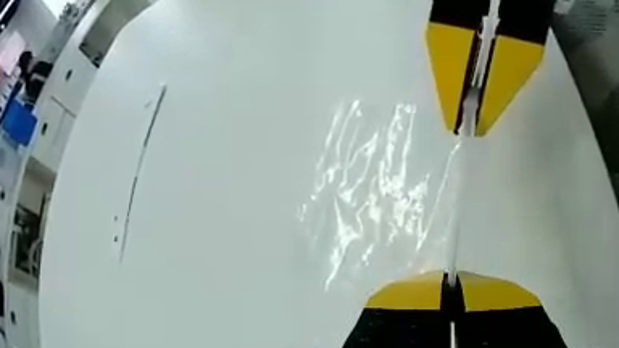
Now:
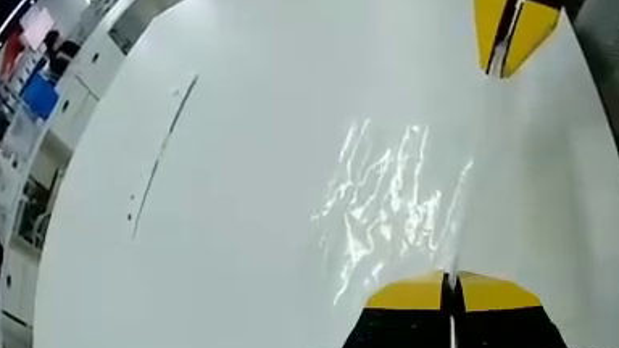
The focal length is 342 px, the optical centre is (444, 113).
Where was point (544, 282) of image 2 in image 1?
[530, 262]
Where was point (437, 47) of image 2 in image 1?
[404, 34]
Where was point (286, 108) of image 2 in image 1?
[258, 110]
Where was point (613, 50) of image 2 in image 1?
[585, 24]
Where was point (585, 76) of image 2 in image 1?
[557, 53]
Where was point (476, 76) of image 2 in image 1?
hidden
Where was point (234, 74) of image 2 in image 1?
[204, 79]
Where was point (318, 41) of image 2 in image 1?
[284, 37]
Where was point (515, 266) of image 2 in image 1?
[499, 254]
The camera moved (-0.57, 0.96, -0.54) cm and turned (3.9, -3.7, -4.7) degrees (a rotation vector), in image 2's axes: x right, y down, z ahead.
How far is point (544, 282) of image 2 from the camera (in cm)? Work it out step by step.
In image 1: (530, 262)
Lens distortion: too large to triangulate
Depth by eye ≈ 20.8 cm
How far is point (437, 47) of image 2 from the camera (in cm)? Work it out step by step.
In image 1: (404, 34)
Lens distortion: small
Without the rotation = (404, 34) rotated by (-3.9, 3.7, 4.7) degrees = (432, 56)
Shift in y = 56 − 47 = 9 px, too small to triangulate
Depth by eye ≈ 37.7 cm
